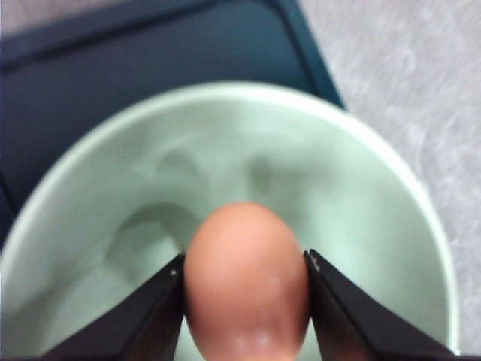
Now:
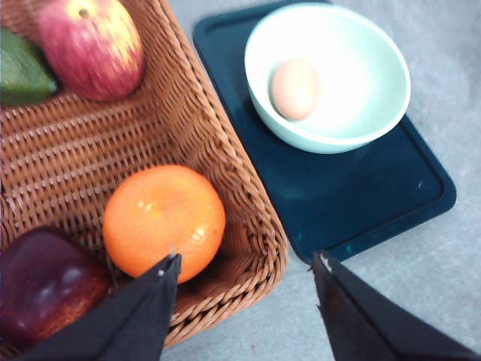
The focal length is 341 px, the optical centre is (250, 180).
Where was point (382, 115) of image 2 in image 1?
out of view
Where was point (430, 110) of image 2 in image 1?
[465, 242]
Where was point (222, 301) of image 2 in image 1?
out of view
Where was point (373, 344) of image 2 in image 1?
on the gripper
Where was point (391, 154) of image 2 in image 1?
out of view
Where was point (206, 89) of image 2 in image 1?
out of view
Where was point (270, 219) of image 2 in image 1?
out of view
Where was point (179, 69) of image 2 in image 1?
out of view
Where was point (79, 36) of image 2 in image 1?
out of view
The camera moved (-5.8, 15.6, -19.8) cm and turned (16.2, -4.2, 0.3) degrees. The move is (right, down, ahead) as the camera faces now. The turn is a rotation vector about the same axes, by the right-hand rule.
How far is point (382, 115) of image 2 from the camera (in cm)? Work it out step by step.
In image 1: out of view, so can't triangulate
Depth ≈ 29.1 cm
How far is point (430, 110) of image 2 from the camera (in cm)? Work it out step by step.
In image 1: (465, 242)
Lens distortion: small
With the camera's turn undone = (465, 242) rotated by (-16.2, 4.2, -0.3) degrees = (527, 355)
Parallax in y = 355 - 110 = 245 px
Pixels from centre = 355 - 180 = 175 px
Depth = (focal length × move down - pixels from centre × move ahead) / parallax = (341 × 15.6 - 175 × (-19.8)) / 245 = (5319.6 - (-3465)) / 245 = 8784.6 / 245 = 35.9 cm
